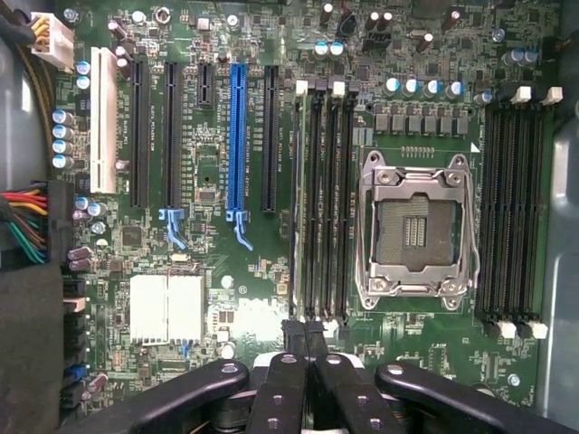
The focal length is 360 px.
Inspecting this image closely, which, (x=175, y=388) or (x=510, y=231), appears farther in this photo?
(x=510, y=231)

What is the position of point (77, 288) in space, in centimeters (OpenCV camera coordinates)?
(-13.2, 4.2, 22.1)

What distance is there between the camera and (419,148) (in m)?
0.230

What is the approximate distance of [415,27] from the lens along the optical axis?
0.227 meters

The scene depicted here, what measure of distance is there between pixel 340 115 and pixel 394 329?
5.70 inches

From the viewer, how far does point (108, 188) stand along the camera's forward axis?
21.3cm

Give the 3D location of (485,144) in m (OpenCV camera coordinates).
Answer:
(0.128, -0.050, 0.231)

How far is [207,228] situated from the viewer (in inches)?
9.01

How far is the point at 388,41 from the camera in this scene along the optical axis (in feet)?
0.709

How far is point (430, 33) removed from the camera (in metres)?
0.217

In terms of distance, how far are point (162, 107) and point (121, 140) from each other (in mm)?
33

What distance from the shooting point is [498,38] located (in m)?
0.228

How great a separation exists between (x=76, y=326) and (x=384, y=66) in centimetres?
25.6

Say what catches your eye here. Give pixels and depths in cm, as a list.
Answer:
- socket (414,231): 23.1 cm
- slot bank (321,208): 23.0 cm

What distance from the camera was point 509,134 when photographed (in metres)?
0.229

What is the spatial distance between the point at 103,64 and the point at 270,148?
0.359 ft

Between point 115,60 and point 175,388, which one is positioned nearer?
point 175,388

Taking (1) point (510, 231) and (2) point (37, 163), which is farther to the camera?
(1) point (510, 231)
